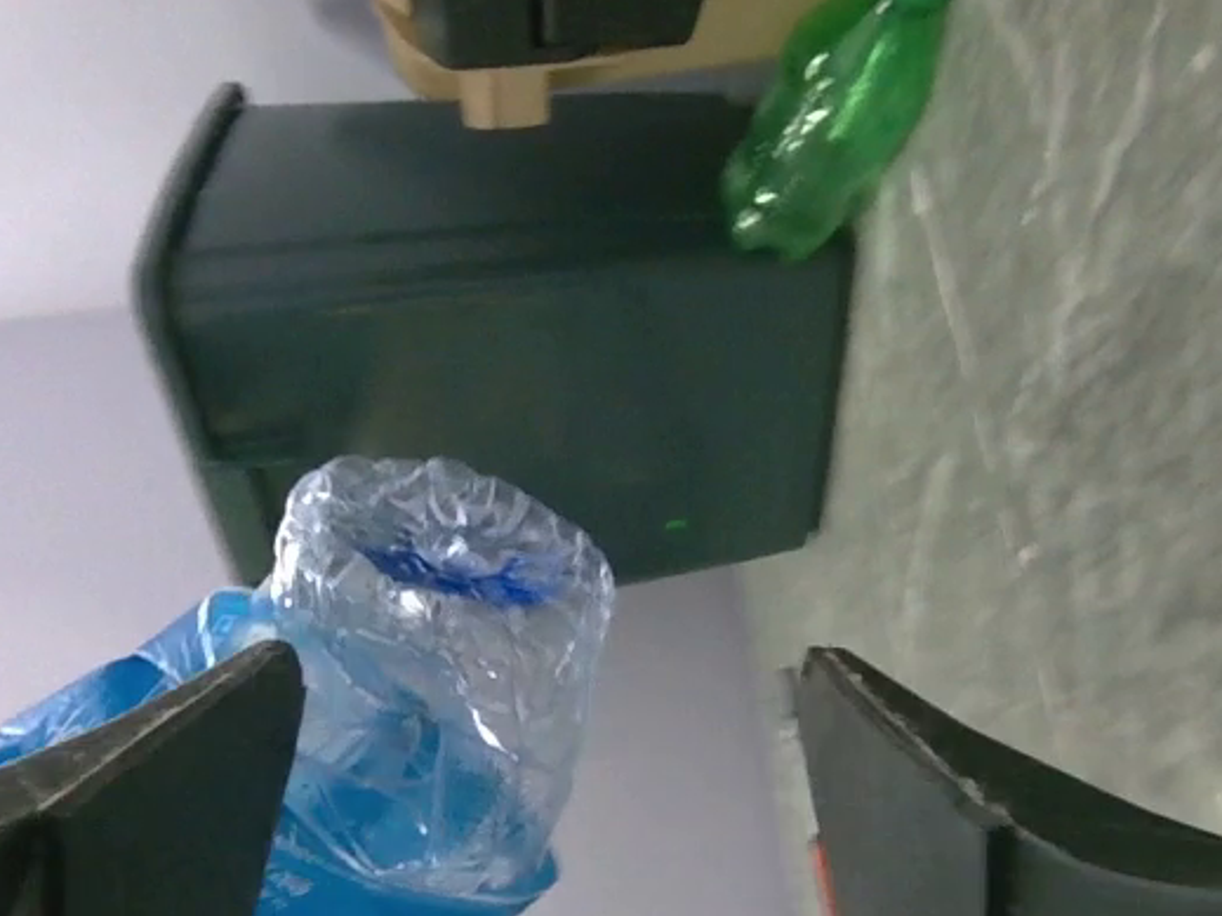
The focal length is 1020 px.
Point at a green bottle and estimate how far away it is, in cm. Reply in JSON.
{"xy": [839, 114], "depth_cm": 42.2}
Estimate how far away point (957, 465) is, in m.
0.43
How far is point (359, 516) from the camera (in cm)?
17.5
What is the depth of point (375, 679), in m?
0.17
